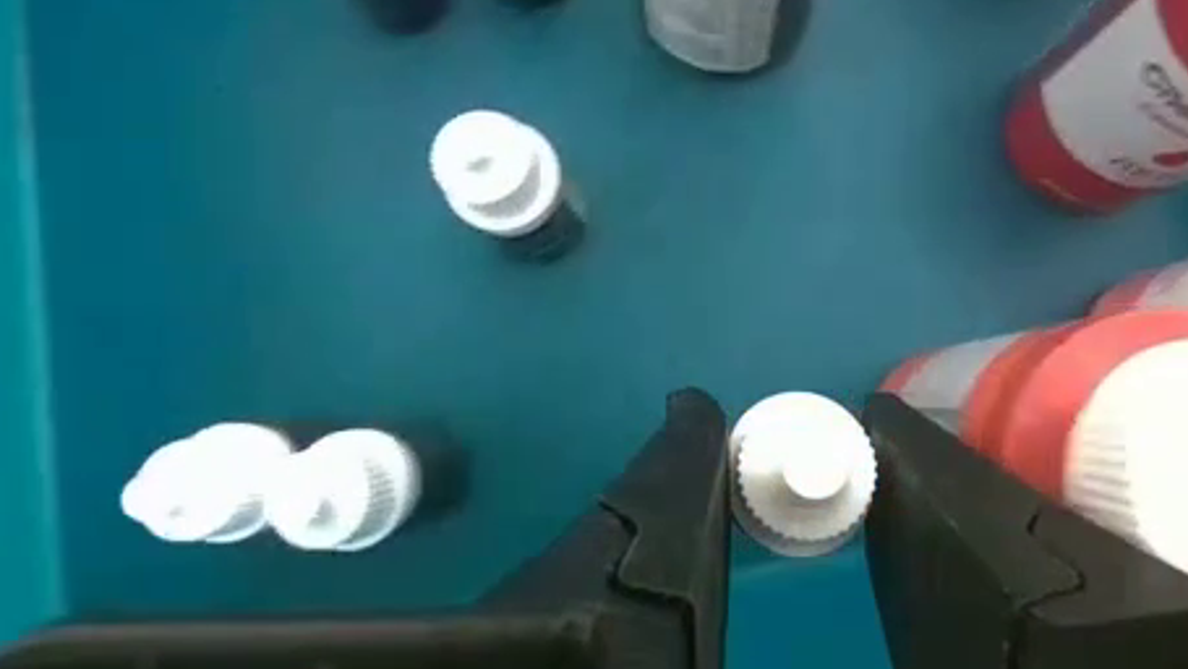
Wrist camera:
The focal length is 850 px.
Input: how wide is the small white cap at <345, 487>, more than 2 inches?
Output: No
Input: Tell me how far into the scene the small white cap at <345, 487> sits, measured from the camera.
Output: 4.6 inches
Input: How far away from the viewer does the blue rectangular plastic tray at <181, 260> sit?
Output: 6.5 inches
